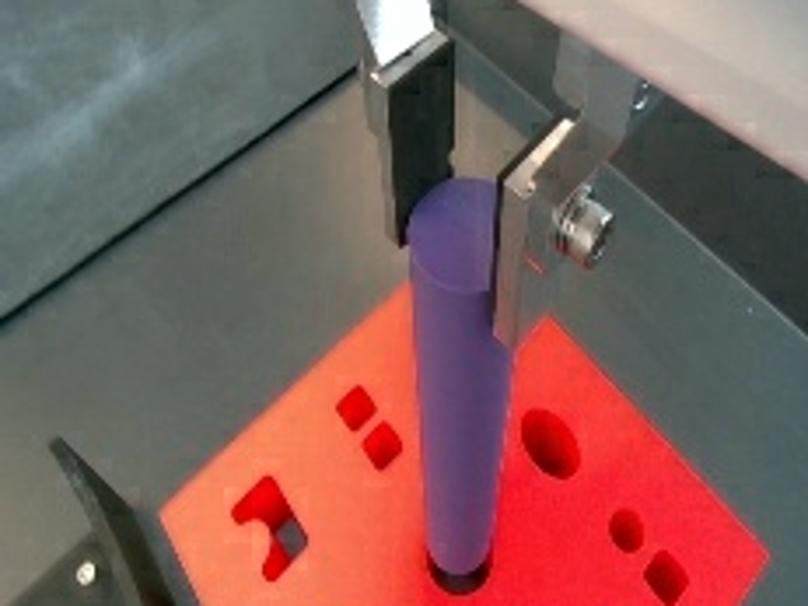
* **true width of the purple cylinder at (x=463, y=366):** 2.8 cm
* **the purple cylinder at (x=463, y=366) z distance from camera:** 15.7 cm
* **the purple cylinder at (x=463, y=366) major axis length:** 14.4 cm
